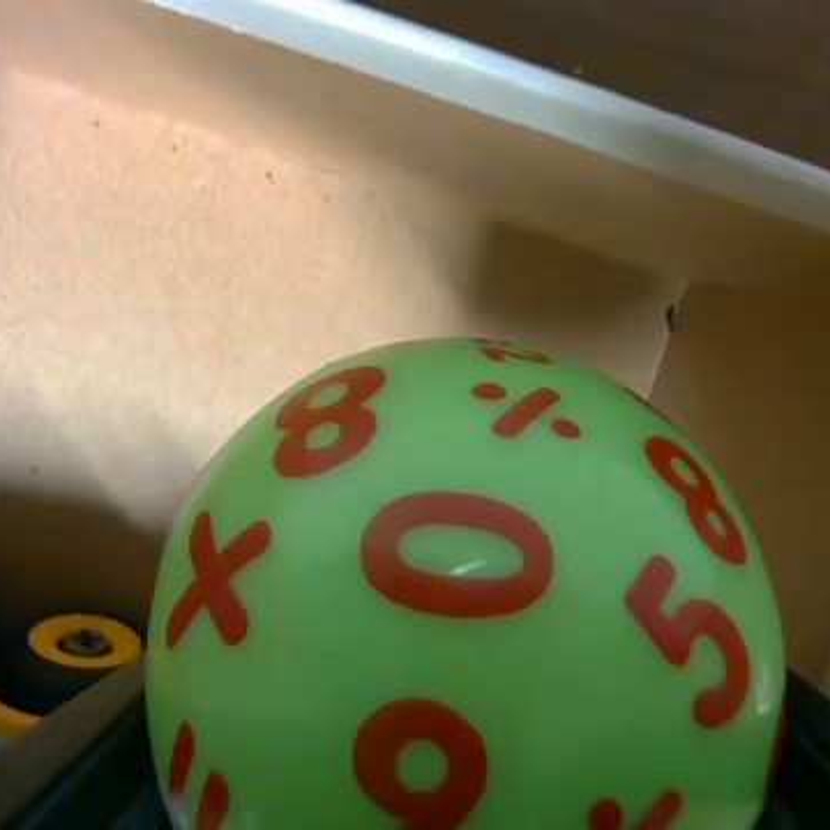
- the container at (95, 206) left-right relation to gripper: left
